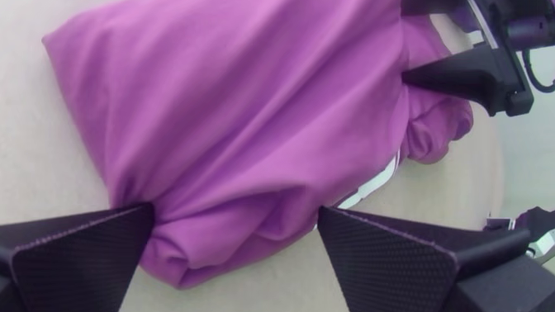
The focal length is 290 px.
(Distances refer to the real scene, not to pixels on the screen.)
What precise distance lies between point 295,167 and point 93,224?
2.89 inches

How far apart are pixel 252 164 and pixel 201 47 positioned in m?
0.05

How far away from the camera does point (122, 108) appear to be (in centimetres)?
9.3

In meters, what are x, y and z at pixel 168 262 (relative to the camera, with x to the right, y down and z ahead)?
(-0.042, 0.044, 0.103)

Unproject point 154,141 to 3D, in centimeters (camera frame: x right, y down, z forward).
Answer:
(-4.4, -0.5, 9.6)

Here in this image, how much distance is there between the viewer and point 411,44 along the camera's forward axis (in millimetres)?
155

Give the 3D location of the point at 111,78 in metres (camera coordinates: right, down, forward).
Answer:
(-0.061, -0.029, 0.090)

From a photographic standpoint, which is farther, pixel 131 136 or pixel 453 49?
pixel 453 49

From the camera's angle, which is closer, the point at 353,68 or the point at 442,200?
the point at 353,68

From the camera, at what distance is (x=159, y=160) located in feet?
0.32

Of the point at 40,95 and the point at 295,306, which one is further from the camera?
the point at 295,306

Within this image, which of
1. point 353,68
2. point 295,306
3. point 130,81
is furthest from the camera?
point 295,306

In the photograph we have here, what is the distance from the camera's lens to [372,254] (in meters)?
0.07

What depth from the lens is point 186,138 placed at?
0.334 feet

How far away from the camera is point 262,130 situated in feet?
0.37

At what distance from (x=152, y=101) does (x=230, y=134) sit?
0.106ft

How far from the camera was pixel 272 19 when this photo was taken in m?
0.11

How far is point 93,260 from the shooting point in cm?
6.1

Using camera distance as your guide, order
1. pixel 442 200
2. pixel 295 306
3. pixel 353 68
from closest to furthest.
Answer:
pixel 353 68
pixel 295 306
pixel 442 200

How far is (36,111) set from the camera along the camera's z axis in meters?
0.10

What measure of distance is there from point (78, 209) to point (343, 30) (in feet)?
0.50

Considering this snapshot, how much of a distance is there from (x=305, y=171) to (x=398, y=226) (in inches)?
1.88

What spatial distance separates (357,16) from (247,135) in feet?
0.27
